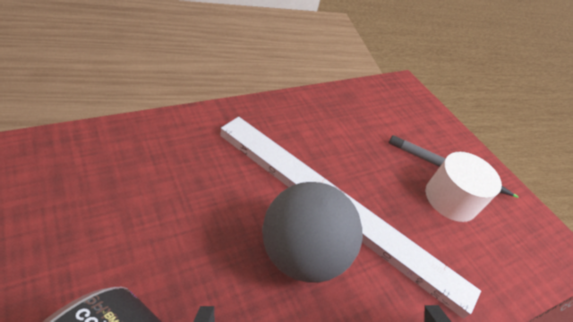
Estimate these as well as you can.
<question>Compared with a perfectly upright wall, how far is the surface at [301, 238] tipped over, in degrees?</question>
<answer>41</answer>
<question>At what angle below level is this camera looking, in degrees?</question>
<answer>47</answer>
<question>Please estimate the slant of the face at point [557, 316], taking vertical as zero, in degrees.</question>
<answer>0</answer>
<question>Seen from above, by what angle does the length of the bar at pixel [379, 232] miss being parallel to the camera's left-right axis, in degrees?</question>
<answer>38</answer>
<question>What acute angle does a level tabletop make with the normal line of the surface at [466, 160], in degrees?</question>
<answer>90</answer>
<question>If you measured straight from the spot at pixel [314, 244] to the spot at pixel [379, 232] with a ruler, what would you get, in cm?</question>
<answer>9</answer>
